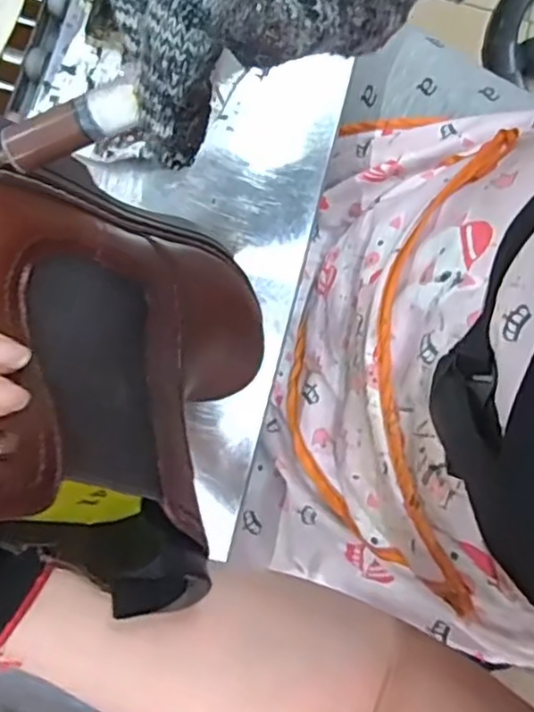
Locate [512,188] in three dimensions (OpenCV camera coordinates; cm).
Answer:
(13.5, -9.4, 34.5)

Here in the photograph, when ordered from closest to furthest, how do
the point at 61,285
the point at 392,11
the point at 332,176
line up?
the point at 392,11, the point at 61,285, the point at 332,176

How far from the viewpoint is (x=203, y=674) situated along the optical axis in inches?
11.02

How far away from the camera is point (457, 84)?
488 millimetres

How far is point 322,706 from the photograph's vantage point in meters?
0.29

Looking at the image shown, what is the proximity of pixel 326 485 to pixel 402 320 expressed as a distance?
0.526 ft

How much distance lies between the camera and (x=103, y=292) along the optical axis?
0.27m

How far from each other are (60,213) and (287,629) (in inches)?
7.70

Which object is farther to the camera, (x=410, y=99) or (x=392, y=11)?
(x=410, y=99)

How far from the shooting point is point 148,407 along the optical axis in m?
0.27

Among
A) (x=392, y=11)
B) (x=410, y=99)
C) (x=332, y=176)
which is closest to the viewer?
(x=392, y=11)

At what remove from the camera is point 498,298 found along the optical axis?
31.6 cm

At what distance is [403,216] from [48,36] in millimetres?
331

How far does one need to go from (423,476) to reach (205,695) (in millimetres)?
154

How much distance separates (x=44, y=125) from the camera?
21.5cm

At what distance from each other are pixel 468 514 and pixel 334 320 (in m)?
0.17

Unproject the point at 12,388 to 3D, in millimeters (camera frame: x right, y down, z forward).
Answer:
(-77, 8, 201)

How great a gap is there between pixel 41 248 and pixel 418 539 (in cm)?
26.7

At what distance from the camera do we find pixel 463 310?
1.121ft

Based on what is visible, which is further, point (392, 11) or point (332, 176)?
point (332, 176)

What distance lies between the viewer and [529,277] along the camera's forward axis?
11.96 inches

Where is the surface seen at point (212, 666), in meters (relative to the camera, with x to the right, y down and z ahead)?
(-0.021, 0.114, 0.281)

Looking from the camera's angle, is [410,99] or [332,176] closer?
[410,99]
